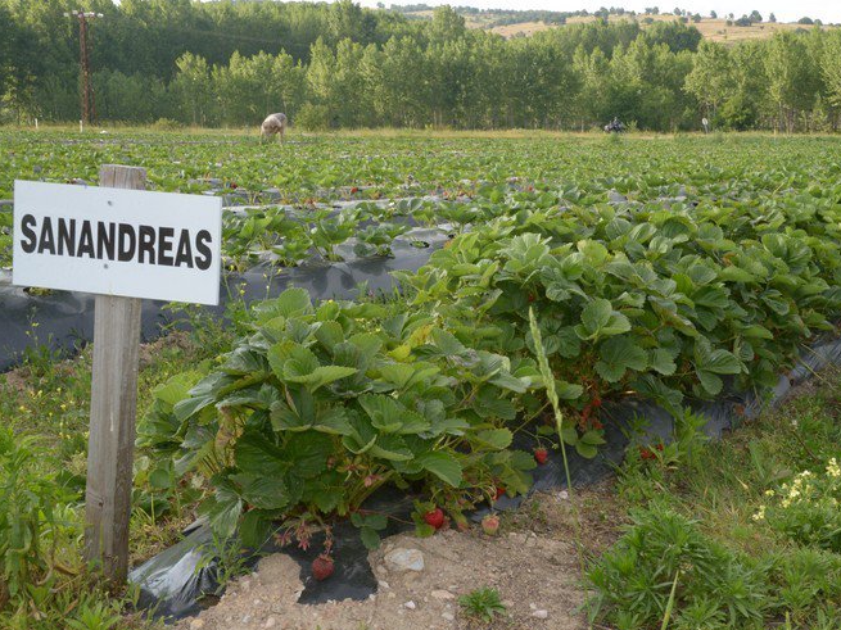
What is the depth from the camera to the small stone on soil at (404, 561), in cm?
247.3
